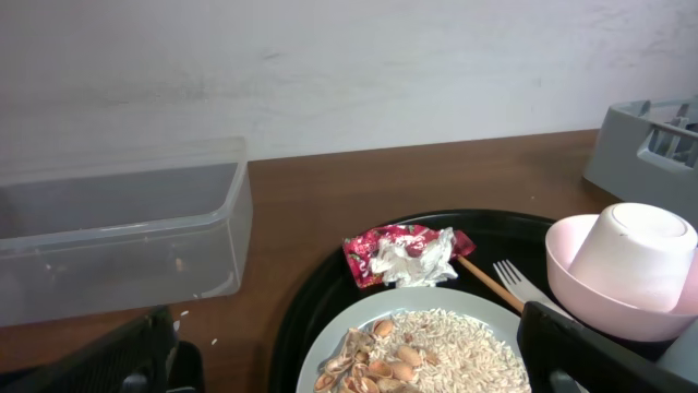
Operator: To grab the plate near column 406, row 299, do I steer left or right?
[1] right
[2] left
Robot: [1] right
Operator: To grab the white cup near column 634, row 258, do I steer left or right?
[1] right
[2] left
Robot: [1] right
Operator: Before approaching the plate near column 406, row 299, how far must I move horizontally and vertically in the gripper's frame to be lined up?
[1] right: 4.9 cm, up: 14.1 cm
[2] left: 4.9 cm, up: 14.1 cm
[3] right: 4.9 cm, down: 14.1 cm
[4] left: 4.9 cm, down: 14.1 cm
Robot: [3] right: 4.9 cm, down: 14.1 cm
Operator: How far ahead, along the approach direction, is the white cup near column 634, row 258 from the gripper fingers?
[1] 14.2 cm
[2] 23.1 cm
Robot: [1] 14.2 cm
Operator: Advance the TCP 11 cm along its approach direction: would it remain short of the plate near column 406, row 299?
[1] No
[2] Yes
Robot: [2] Yes
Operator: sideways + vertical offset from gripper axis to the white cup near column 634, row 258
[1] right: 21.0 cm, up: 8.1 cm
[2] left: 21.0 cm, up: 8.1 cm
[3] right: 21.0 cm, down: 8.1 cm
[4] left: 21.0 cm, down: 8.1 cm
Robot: [3] right: 21.0 cm, down: 8.1 cm
